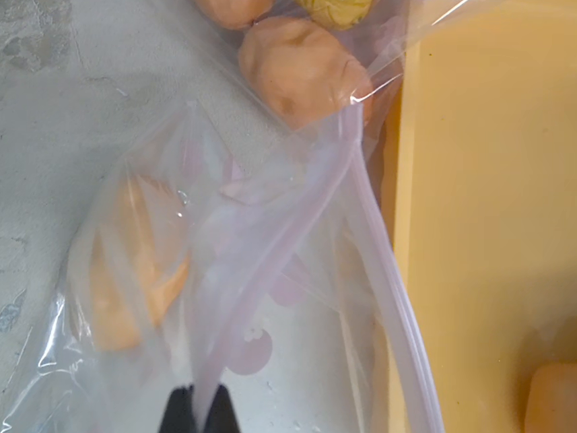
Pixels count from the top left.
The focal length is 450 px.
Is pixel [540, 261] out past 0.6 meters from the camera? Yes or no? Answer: No
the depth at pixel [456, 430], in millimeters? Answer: About 320 millimeters
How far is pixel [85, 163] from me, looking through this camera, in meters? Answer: About 0.293 meters
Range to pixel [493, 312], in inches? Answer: About 13.1 inches
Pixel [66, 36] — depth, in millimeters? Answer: About 299 millimeters
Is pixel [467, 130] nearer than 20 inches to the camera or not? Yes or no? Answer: Yes
